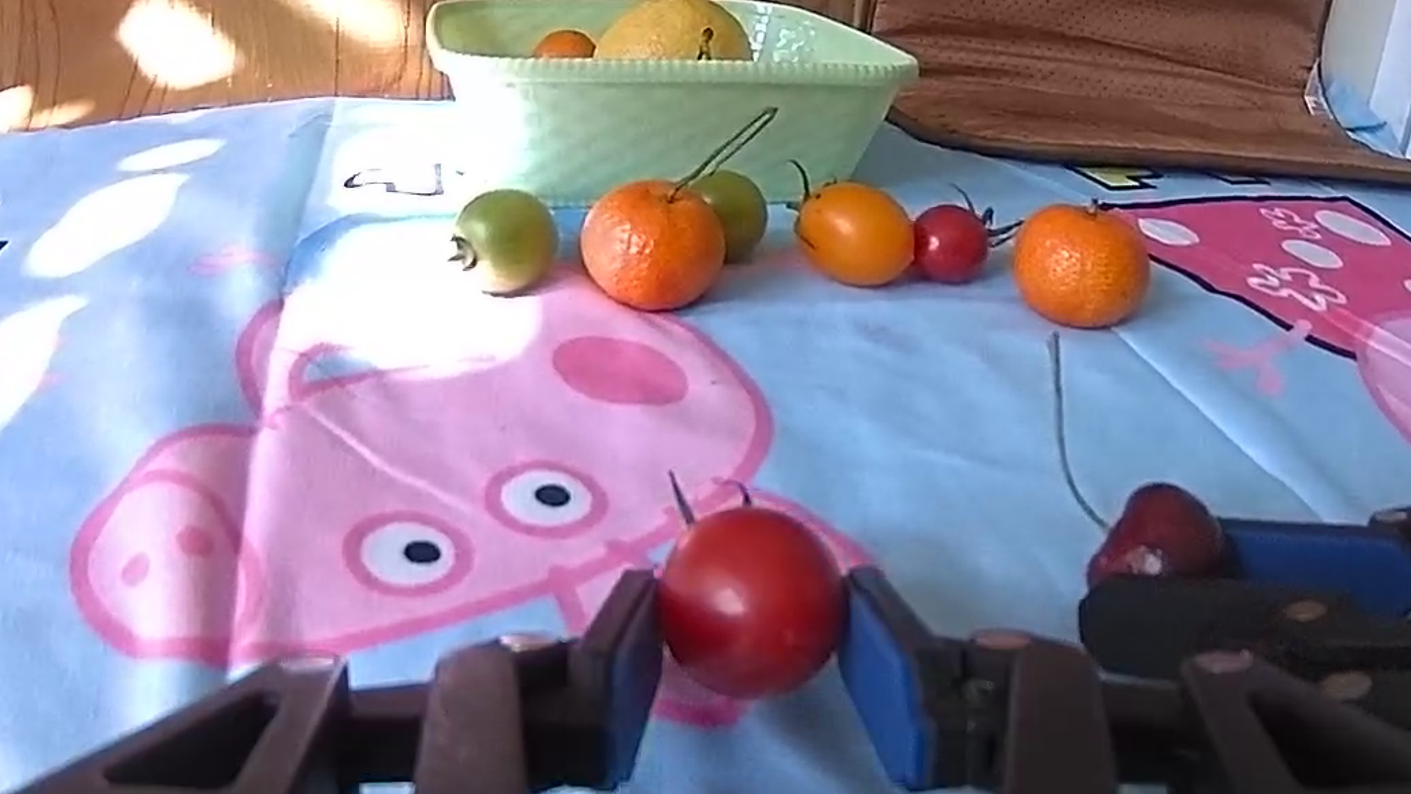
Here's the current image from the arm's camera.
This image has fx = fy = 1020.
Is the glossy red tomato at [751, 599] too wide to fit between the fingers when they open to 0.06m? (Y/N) N
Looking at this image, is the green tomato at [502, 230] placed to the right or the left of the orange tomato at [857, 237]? left
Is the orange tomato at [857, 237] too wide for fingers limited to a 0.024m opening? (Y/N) Y
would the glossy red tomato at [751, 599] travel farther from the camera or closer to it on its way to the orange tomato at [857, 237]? farther
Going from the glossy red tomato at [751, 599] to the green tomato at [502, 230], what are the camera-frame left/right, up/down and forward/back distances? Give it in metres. 0.070m left, 0.068m up, 0.132m forward
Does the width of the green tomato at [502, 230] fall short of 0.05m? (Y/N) Y
